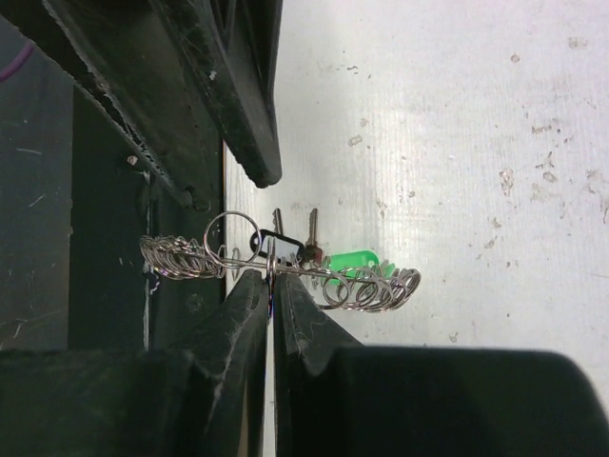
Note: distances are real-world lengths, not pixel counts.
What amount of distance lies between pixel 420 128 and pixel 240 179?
153 mm

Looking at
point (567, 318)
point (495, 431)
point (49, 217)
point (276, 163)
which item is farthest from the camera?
point (49, 217)

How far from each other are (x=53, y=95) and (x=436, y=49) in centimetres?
33.6

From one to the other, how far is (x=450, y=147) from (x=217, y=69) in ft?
0.925

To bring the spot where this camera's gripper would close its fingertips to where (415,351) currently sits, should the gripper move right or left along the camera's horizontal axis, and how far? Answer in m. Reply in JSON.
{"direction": "right", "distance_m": 0.022}

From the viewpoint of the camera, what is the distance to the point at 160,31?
0.098 metres

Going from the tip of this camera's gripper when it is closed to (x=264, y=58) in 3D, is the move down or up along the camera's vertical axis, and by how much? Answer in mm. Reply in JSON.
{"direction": "up", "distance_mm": 69}

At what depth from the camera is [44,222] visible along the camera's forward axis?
0.347 m

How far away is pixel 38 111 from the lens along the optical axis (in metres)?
0.356

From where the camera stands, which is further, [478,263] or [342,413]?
[478,263]

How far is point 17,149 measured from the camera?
35.4 centimetres

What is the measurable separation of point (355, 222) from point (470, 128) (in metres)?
0.120

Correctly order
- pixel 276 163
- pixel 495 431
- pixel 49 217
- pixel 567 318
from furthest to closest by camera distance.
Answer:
pixel 49 217 > pixel 567 318 > pixel 276 163 > pixel 495 431

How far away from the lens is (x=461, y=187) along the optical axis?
33.6 cm

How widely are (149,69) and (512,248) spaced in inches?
12.22

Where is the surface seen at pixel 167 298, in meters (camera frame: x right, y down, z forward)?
(-0.114, 0.058, 0.337)

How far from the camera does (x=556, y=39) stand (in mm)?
343

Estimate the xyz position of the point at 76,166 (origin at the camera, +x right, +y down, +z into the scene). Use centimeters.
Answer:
(-20.0, -5.5, 34.9)

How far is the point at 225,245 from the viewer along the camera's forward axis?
339 millimetres

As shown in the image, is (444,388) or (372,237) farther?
(372,237)

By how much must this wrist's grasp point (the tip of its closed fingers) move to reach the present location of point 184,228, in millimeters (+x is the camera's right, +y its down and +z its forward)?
(-89, -18, 193)

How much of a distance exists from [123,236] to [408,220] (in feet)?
0.778

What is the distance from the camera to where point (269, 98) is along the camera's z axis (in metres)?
0.119

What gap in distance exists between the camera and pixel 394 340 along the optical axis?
0.328 m

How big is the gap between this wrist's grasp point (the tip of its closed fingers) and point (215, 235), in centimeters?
20.1

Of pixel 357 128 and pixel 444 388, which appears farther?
pixel 357 128

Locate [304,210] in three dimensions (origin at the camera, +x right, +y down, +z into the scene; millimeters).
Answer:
(-1, -14, 339)
